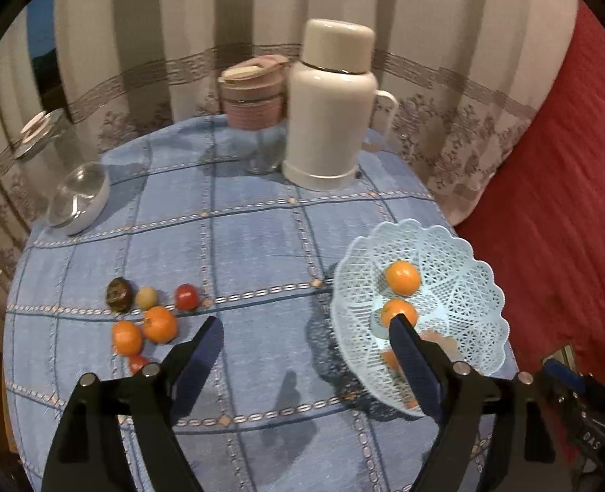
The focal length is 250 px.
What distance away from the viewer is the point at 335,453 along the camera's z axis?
6.89 inches

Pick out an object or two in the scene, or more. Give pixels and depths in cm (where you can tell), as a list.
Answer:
- steel bowl (80,198)
- blue checked tabletop (248,243): 30.3 cm
- white flask (329,106): 26.5 cm
- pink cup (253,95): 25.9 cm
- pale blue lattice basket (470,267): 26.3 cm
- dark fruit (119,294): 23.0 cm

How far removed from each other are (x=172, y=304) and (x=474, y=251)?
1142 millimetres

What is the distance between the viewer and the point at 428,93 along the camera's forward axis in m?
0.417

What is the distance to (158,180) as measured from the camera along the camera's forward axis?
0.362 meters

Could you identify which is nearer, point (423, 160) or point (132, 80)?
point (132, 80)

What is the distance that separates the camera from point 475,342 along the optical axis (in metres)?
0.225

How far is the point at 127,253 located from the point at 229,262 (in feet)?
0.503

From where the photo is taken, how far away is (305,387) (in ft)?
0.706

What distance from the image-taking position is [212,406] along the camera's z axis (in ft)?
0.640

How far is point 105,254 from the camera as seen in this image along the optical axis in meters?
0.276

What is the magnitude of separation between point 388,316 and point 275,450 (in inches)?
6.94

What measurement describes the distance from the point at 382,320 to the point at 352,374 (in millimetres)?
64

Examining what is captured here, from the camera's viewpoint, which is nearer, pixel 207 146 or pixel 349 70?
pixel 349 70

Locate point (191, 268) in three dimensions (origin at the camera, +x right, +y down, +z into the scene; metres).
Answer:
(-0.134, 0.027, 0.276)

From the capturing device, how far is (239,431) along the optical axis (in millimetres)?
184

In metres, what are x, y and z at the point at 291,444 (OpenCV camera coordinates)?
(-0.011, 0.188, 0.180)

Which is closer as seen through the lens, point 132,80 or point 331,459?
point 331,459
